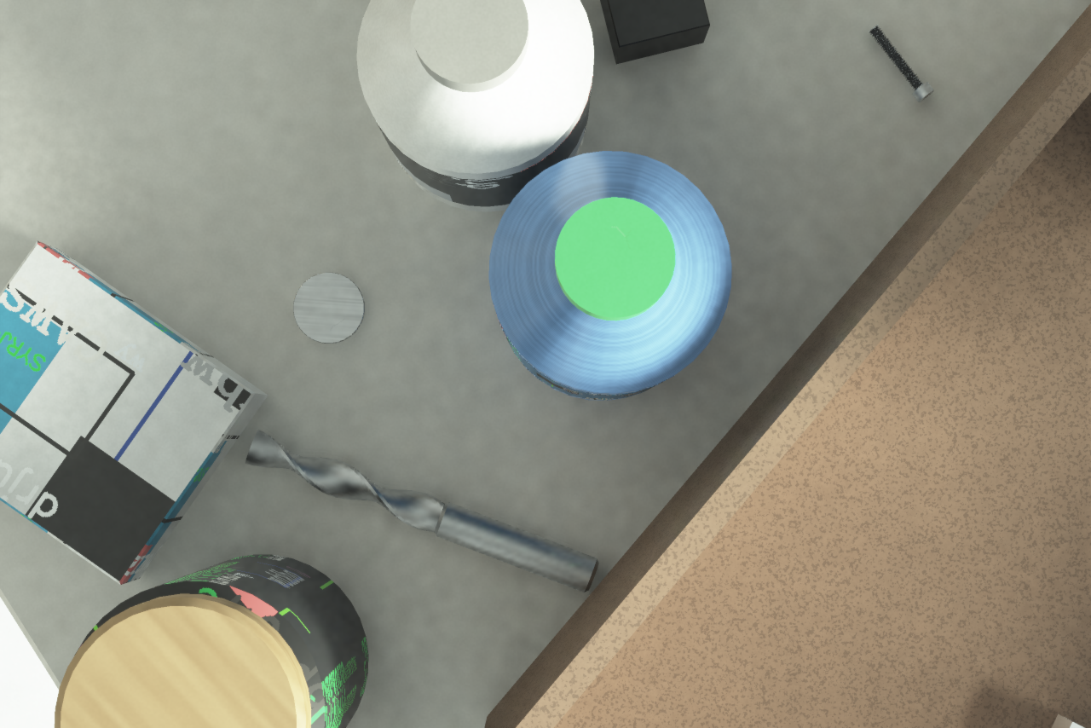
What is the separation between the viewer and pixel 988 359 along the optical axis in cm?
64.7

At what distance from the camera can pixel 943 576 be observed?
0.64 m

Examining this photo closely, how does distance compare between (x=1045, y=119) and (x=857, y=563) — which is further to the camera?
(x=857, y=563)

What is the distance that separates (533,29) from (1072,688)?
0.27 metres

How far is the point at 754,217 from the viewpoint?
2.138 ft

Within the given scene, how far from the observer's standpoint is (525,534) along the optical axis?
2.097ft

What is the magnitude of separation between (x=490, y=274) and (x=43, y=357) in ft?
0.51

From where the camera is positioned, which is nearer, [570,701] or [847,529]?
[570,701]

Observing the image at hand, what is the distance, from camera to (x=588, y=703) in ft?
2.11

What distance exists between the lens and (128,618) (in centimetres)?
49.8

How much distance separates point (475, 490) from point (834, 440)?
11.5 cm

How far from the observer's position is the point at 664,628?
0.64 meters

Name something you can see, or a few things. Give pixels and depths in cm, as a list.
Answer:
- box (106, 414): 62.0 cm
- coin (329, 308): 64.9 cm

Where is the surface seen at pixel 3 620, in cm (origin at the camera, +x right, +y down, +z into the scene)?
(-40.8, 19.3, 154.6)

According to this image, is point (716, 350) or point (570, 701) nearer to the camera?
point (570, 701)

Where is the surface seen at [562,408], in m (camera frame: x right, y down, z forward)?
(0.006, 0.014, 0.650)

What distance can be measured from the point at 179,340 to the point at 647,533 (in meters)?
0.15

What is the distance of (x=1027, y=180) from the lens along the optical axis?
64.9 centimetres
